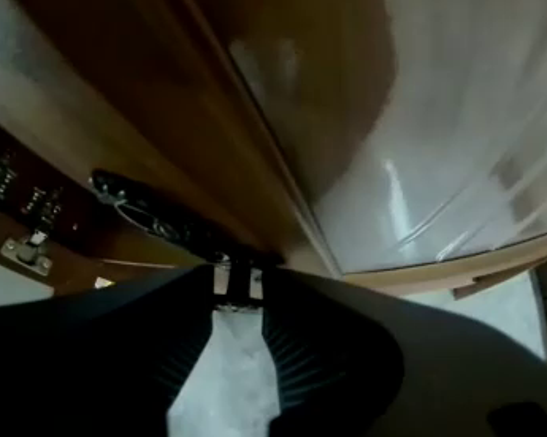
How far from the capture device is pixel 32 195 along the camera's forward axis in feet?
0.67

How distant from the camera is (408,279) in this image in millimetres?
155

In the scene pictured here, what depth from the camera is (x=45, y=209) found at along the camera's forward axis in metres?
0.22

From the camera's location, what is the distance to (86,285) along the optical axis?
0.27m

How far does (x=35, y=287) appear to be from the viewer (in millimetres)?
204

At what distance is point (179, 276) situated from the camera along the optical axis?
3.41 inches
